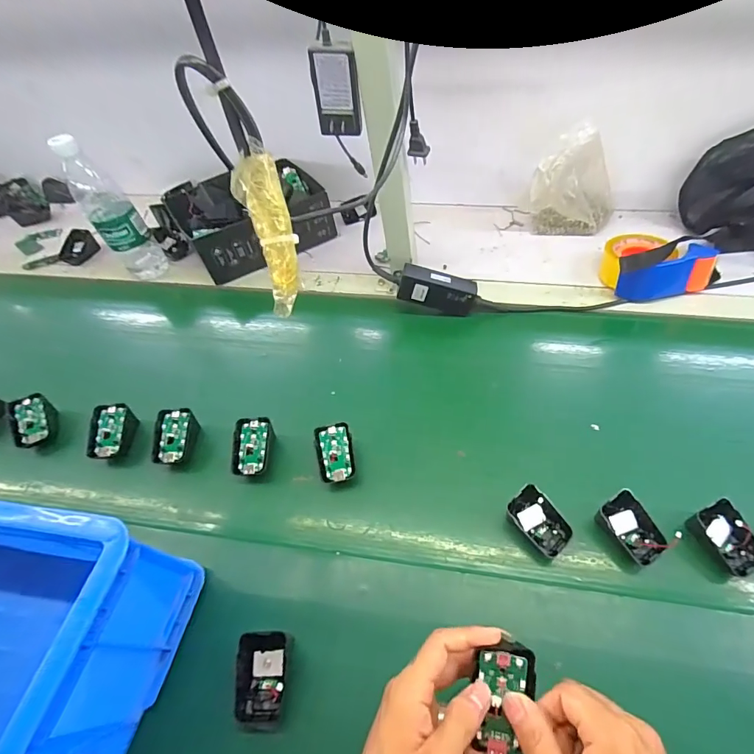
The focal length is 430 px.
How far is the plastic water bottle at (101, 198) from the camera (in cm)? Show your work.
Edge pixels: (55, 135), (156, 279)
Actual size ≈ 28.7 cm
Size in pixels = √((156 - 55)² + (279 - 135)²) = 176 px
Depth = focal length × actual size / size in pixels = 430 × 28.7 / 176 = 70.1 cm
